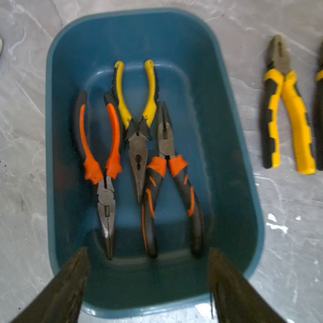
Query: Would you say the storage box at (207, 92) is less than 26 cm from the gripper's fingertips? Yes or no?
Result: yes
